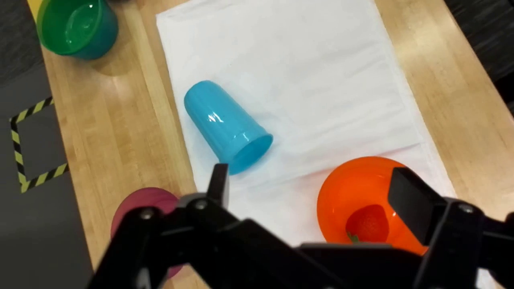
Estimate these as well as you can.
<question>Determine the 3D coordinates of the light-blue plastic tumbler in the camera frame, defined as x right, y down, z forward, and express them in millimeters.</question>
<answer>(-39, -24, 357)</answer>
